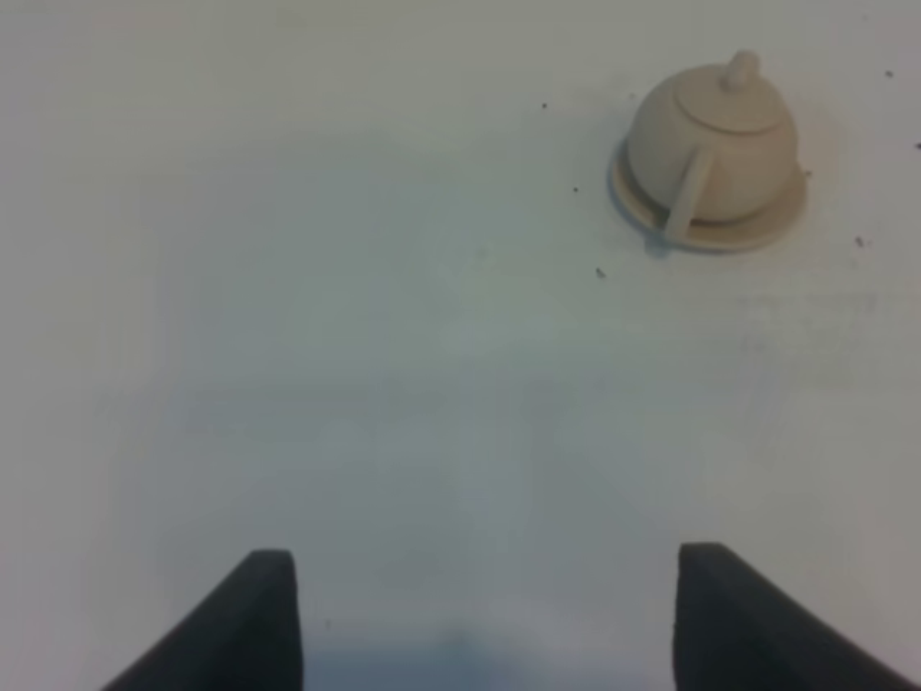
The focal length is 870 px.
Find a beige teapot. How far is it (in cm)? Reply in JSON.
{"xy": [708, 173], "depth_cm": 45.3}
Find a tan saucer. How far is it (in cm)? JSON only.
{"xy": [759, 229], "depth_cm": 47.1}
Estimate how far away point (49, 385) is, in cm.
42.9
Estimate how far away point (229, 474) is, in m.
0.40
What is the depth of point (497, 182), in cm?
50.3
